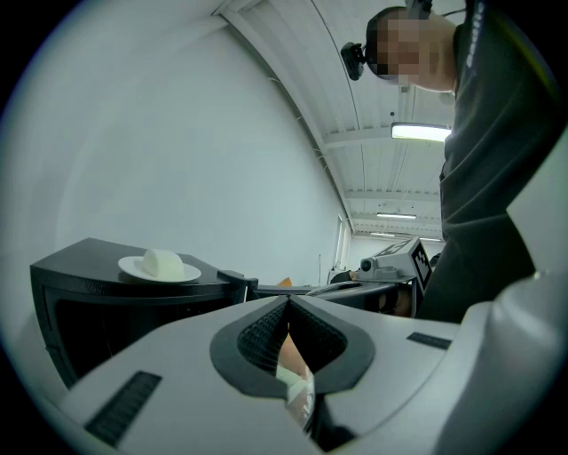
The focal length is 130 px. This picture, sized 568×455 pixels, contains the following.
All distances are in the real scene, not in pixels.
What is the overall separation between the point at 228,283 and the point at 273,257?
101.2 cm

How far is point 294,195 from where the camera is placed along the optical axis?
1522 millimetres

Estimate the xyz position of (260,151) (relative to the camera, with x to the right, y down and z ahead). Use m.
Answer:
(-0.204, -0.641, 1.009)

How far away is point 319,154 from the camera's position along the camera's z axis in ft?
6.904

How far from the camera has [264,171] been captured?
1068 millimetres

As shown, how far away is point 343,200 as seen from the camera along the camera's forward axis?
3454 millimetres

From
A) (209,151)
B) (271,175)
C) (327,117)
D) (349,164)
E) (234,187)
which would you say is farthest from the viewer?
(349,164)

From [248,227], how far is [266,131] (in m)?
0.882

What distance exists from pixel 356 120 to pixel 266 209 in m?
1.783

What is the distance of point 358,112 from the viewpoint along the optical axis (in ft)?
4.235

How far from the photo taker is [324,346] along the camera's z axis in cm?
6.3

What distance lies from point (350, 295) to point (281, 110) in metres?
1.750

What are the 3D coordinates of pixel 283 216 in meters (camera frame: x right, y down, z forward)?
(-0.016, -0.128, 1.364)

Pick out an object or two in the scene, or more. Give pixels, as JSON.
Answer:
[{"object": "plate", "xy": [132, 267]}]

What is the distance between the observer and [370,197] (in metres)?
3.075

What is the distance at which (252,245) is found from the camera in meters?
1.019

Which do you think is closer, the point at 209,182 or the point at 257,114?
the point at 209,182

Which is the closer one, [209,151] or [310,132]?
[209,151]
